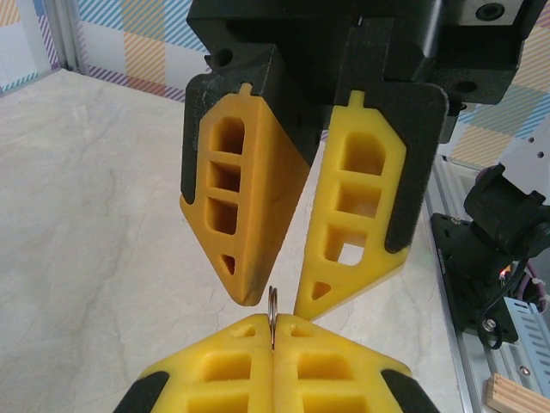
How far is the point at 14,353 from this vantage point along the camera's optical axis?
0.908 ft

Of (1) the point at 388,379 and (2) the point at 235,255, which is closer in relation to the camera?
(1) the point at 388,379

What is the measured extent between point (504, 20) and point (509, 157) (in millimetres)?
340

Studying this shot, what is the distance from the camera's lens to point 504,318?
0.392 m

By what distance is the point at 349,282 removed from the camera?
0.287 ft

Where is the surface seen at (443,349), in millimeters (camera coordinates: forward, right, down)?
(355, 183, 151)

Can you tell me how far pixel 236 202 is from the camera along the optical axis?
99 millimetres

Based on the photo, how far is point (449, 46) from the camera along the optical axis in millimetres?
100

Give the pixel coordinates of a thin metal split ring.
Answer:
[272, 311]

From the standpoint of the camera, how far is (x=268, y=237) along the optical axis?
10.9 centimetres

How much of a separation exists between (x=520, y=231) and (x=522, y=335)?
0.136 metres

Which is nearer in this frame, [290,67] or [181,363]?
[181,363]

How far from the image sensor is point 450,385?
0.327 meters

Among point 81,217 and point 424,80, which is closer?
point 424,80

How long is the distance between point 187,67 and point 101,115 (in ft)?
0.708

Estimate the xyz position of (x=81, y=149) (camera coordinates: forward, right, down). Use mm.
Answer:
(488, -276, -85)

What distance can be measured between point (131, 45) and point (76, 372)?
63.4cm

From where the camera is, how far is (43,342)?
28.7 cm
